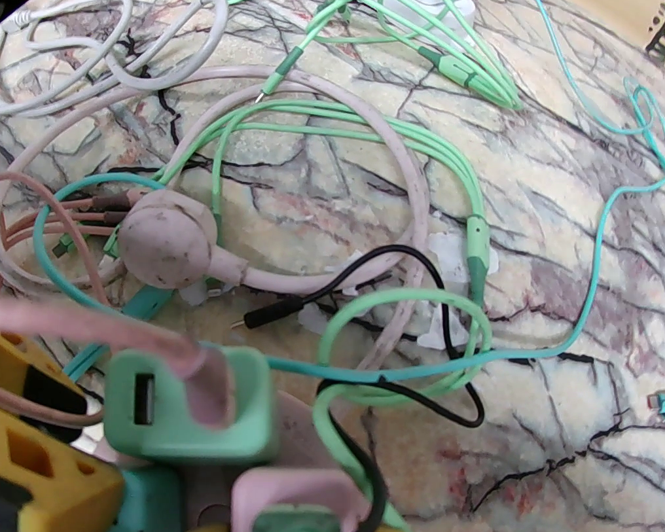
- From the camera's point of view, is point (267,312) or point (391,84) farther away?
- point (391,84)
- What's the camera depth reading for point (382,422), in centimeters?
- 16.3 cm
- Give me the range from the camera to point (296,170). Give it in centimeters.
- 20.9 cm
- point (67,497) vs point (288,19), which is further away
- point (288,19)
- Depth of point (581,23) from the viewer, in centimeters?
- 31.6 cm
